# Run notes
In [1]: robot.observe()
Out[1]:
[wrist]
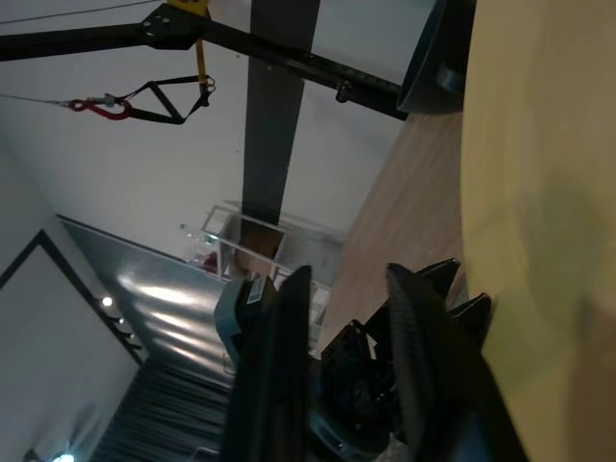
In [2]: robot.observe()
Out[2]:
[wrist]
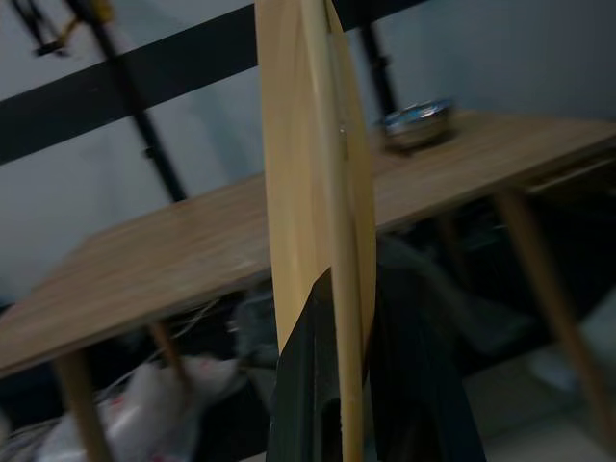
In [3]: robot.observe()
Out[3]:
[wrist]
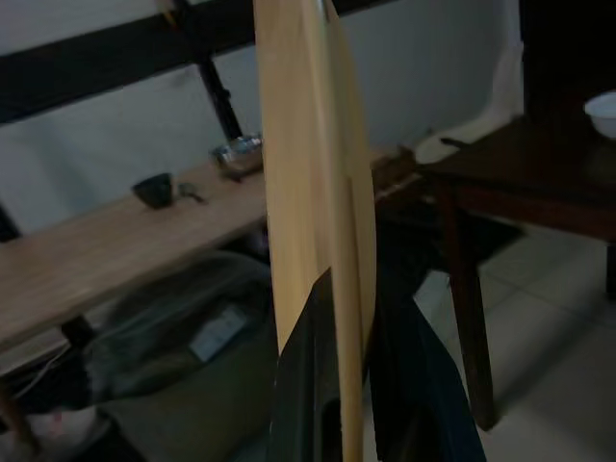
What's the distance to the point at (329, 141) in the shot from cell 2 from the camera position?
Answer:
The point at (329, 141) in the shot from cell 2 lies at roughly 6.5 cm from the camera.
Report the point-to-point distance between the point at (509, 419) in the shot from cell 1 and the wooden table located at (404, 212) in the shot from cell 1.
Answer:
The point at (509, 419) in the shot from cell 1 and the wooden table located at (404, 212) in the shot from cell 1 sit about 43.5 cm from each other.
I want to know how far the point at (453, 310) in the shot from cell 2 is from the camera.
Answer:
The point at (453, 310) in the shot from cell 2 appears at a camera distance of 91.5 cm.
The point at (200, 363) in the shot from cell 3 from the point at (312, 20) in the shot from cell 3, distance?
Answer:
Between the point at (200, 363) in the shot from cell 3 and the point at (312, 20) in the shot from cell 3, the distance is 84.9 cm.
